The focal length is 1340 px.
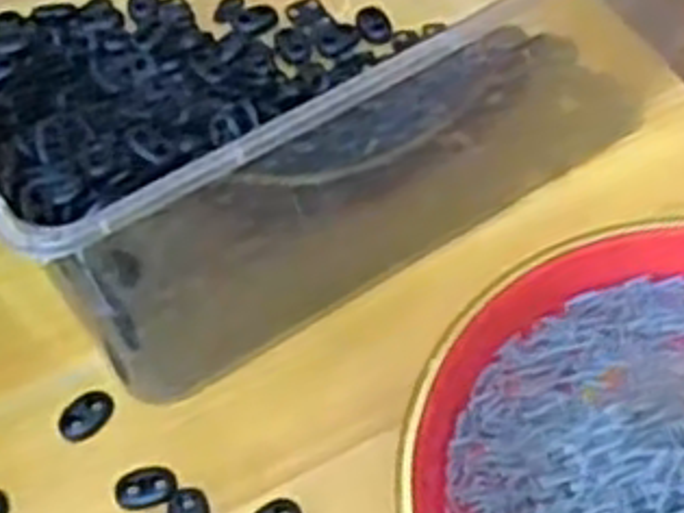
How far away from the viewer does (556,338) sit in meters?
0.503

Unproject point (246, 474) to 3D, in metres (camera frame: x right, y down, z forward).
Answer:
(-0.035, 0.079, 0.487)

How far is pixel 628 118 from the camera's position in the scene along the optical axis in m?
0.567

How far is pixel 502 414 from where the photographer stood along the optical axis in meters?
0.483

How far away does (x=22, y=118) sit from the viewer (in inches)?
21.20

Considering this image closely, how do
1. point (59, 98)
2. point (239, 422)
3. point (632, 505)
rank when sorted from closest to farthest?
1. point (632, 505)
2. point (239, 422)
3. point (59, 98)

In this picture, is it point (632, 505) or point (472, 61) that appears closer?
point (632, 505)

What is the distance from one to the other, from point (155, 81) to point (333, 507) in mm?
201

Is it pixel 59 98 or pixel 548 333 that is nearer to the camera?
pixel 548 333

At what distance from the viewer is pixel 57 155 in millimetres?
517

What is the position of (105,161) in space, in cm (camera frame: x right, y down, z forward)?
(-8.9, -3.6, 51.2)

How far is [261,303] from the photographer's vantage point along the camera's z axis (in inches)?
20.31

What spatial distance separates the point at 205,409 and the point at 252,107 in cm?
13.2

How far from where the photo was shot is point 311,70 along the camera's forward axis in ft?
1.894

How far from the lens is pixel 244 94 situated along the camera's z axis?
562 mm

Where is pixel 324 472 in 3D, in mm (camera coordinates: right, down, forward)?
(-6, 78, 486)

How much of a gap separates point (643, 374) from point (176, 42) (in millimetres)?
248

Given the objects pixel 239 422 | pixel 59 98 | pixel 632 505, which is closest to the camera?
pixel 632 505

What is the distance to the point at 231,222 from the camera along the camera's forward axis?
50.9 cm

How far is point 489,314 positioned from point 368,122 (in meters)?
0.108

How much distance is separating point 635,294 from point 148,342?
0.185m

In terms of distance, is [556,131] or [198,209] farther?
[556,131]

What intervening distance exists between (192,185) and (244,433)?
0.139 metres
